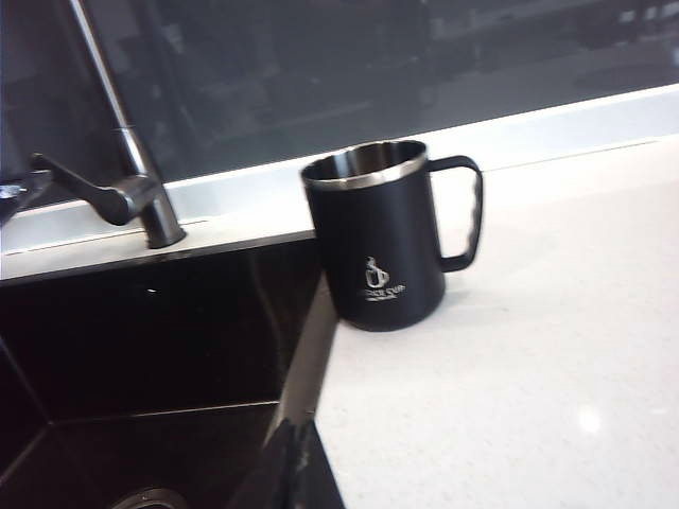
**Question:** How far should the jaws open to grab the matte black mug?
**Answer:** approximately 108 mm

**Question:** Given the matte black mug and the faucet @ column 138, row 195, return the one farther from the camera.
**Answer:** the faucet

